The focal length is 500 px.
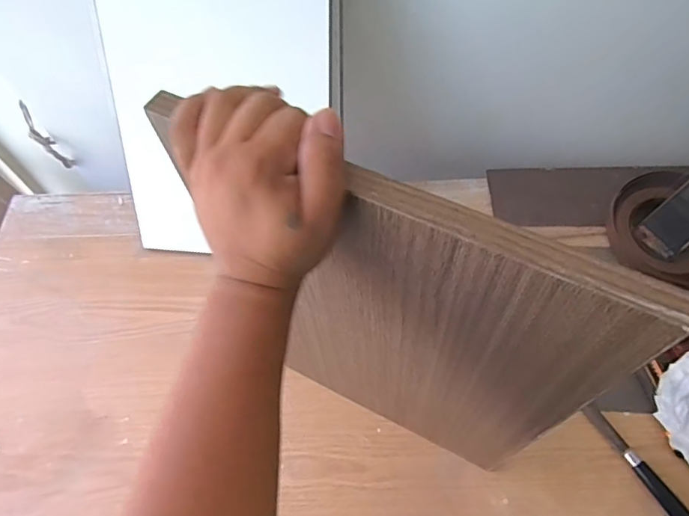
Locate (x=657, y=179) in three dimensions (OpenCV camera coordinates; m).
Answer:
(0.555, -0.139, 0.863)

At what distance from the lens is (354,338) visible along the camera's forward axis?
50.7cm

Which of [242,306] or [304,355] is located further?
[304,355]

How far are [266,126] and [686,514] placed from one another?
75.2cm

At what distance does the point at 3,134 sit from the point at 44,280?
549 mm

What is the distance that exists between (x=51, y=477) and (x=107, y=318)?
0.803ft

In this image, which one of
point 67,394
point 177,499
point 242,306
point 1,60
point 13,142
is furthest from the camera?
point 13,142

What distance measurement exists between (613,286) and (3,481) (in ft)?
2.839

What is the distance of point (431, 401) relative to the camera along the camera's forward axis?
0.565 metres

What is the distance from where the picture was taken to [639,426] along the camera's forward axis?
721 millimetres

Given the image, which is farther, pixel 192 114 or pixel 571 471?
pixel 571 471

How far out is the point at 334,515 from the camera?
2.279 ft

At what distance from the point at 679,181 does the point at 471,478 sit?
63.8cm

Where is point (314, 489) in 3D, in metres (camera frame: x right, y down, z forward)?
(-0.041, 0.330, 0.715)

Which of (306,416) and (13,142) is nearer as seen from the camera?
(306,416)

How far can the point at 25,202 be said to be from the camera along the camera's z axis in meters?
1.002

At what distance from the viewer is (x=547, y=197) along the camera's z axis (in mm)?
929

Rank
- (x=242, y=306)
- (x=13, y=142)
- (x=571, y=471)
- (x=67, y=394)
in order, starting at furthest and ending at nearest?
(x=13, y=142) → (x=67, y=394) → (x=571, y=471) → (x=242, y=306)

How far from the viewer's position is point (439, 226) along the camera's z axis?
27.4 cm

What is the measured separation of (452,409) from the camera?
1.798 feet

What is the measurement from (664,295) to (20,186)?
59.89 inches

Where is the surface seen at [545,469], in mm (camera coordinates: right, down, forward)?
(286, 299, 697)

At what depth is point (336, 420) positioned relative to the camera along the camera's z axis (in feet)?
2.475
